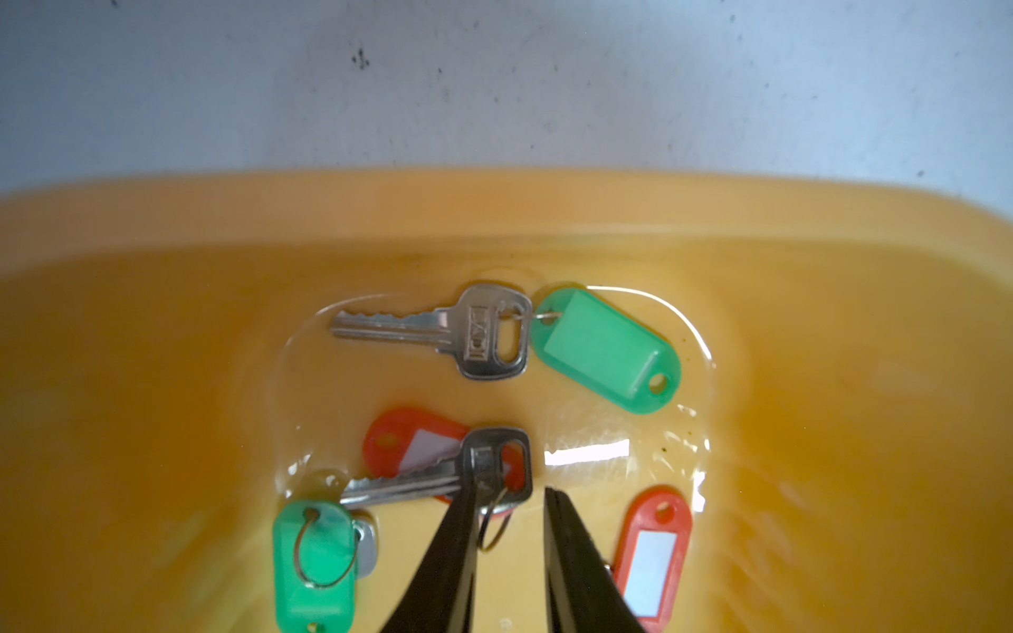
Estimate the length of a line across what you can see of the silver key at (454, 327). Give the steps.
Real span ≈ 5.2 cm
Opposite edges: (337, 314), (529, 336)
Span in pixels = √((529 − 337)² + (336 − 314)²) = 193 px
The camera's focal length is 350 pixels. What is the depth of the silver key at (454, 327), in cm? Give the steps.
Depth = focal length × real span ÷ span in pixels = 350 × 5.2 ÷ 193 = 9.4 cm
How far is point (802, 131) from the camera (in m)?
0.101
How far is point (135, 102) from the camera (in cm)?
8.3
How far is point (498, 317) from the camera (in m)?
0.098
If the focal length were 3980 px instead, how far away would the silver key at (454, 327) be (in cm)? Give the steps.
Depth = focal length × real span ÷ span in pixels = 3980 × 5.2 ÷ 193 = 107.2 cm
